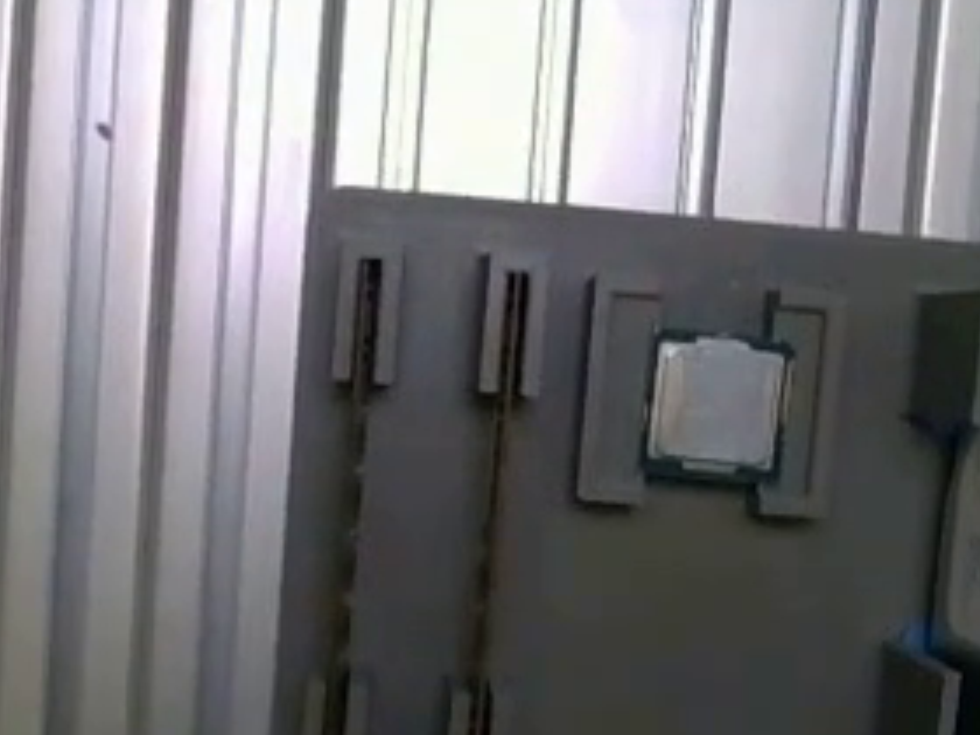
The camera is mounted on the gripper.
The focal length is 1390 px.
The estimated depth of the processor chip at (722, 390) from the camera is 35 cm.
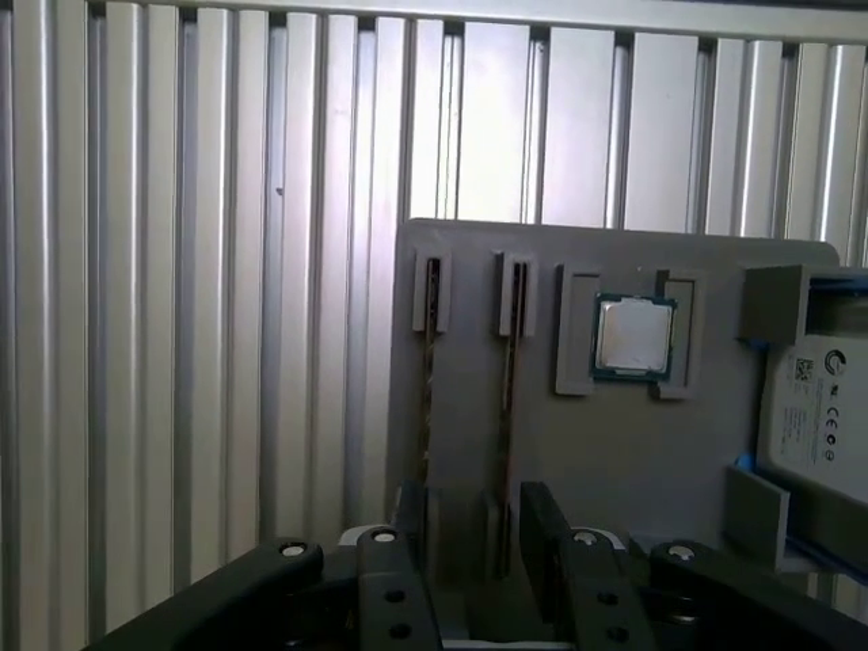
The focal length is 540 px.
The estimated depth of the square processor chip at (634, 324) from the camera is 23 cm.
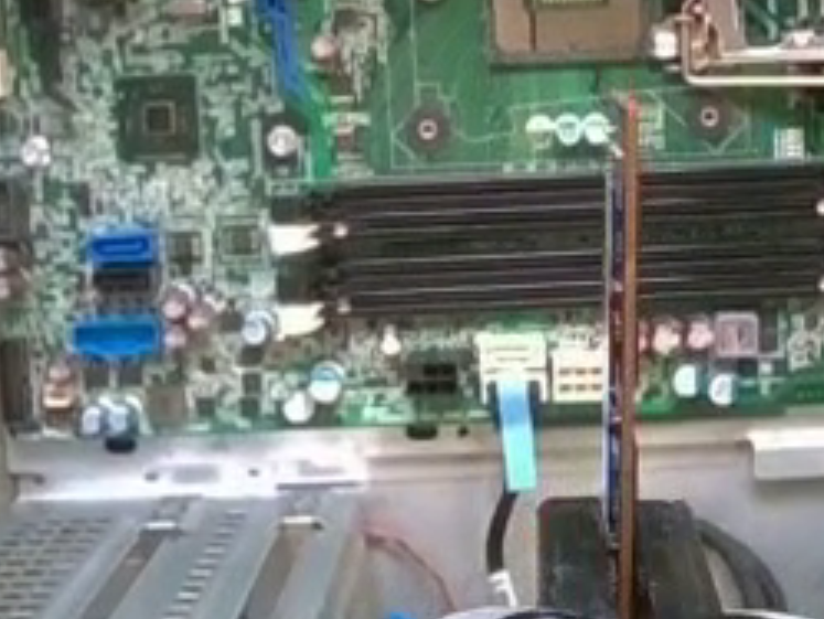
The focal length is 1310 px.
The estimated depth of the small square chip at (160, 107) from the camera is 35 cm.
